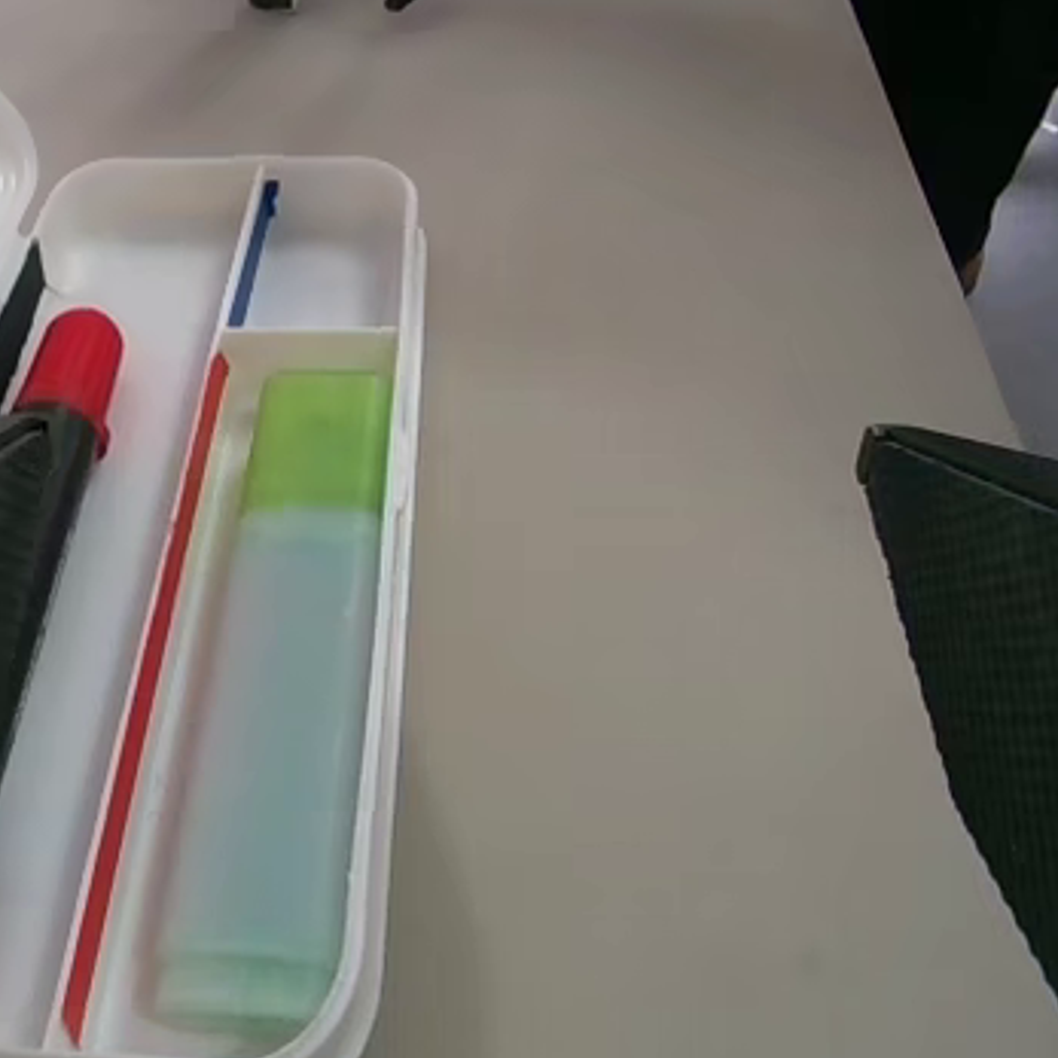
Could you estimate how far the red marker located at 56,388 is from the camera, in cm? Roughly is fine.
Roughly 25 centimeters from the viewpoint.
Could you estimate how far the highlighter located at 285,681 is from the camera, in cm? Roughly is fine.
Roughly 20 centimeters from the viewpoint.
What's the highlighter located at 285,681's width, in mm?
Around 26 millimeters, I'd say.
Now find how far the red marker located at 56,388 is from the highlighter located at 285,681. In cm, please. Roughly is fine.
Somewhere around 8 centimeters.
